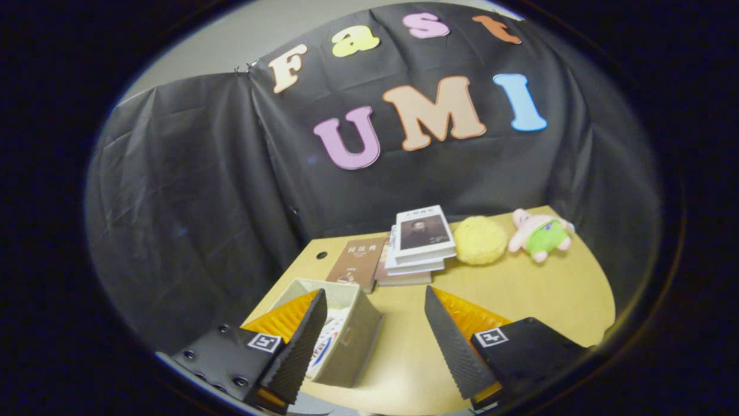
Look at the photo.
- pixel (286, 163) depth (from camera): 38.8 inches
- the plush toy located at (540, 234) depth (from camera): 15.2 inches
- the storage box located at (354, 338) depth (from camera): 11.6 inches
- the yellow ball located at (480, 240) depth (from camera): 18.8 inches
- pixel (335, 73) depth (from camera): 27.7 inches
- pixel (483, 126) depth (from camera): 25.0 inches
